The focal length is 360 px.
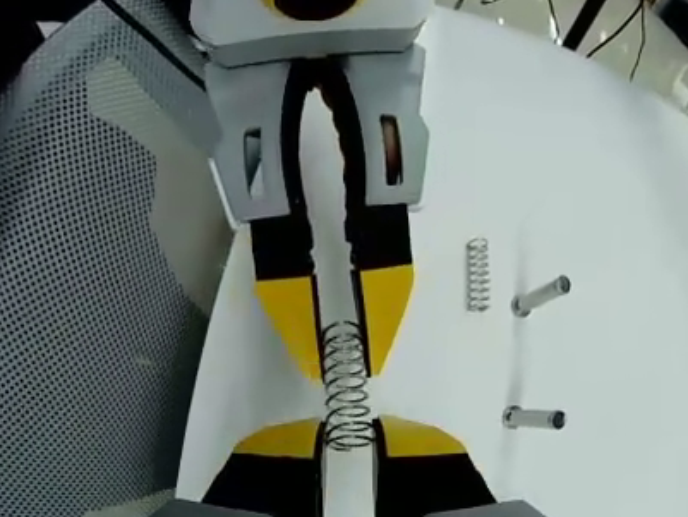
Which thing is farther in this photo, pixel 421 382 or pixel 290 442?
pixel 421 382

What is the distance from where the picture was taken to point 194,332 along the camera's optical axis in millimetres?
264

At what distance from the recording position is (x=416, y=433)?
95mm

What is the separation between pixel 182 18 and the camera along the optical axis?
0.187m

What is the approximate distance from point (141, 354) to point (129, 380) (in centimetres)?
2.0

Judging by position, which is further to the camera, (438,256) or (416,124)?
(438,256)

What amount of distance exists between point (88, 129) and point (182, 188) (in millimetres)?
90

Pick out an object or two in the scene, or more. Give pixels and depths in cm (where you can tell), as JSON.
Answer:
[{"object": "loose spring", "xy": [476, 273], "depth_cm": 25.3}, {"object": "pin", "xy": [541, 298], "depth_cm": 21.4}, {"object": "grey mesh chair", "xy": [64, 301]}]

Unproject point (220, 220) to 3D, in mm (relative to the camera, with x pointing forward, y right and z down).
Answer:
(285, -101, -31)

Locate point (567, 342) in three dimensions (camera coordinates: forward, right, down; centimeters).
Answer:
(23.9, 17.3, 6.5)

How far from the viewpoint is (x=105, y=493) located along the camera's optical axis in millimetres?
166

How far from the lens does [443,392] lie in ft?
0.733

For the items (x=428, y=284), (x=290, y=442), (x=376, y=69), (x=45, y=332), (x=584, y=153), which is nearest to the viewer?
(x=290, y=442)

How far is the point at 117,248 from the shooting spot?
0.631ft

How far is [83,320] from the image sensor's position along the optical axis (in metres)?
0.170

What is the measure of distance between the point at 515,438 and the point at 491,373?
0.052 m

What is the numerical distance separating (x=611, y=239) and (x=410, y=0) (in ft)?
1.009

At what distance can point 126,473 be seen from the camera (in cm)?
18.8
